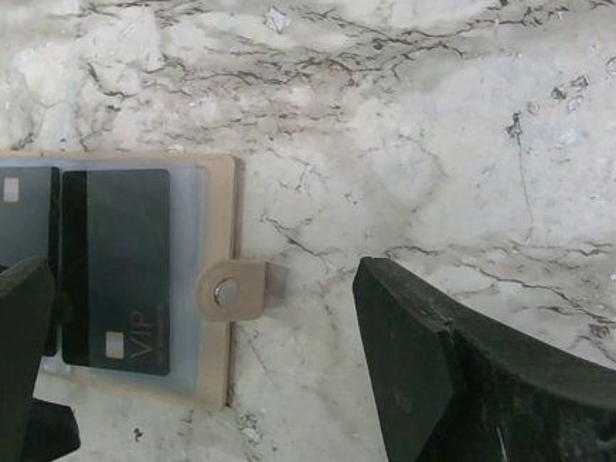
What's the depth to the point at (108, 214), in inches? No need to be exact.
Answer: 10
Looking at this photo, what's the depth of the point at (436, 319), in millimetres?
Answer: 107
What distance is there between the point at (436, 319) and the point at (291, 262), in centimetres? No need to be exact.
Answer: 14
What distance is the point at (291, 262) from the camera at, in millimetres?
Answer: 243
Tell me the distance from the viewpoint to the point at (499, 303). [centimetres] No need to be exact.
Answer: 22
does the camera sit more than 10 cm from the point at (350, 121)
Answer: Yes.
